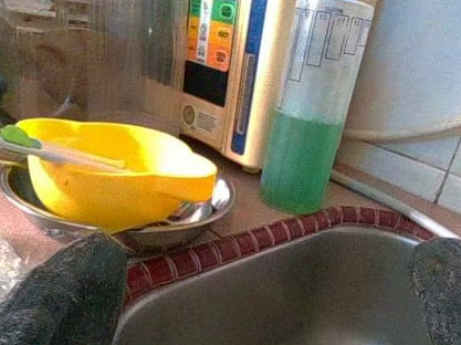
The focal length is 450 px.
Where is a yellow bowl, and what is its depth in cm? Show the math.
Position in the image: (168, 175)
Opposite edges: (29, 171), (212, 184)
Apparent size = sqrt((212 - 29)^2 + (184 - 171)^2) = 183 px
Real size: about 11.0 cm
Depth = focal length * real size / apparent size = 450 * 11.0 / 183 = 27.0 cm
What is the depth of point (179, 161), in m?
0.316
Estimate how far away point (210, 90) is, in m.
0.431
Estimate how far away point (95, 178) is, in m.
0.256
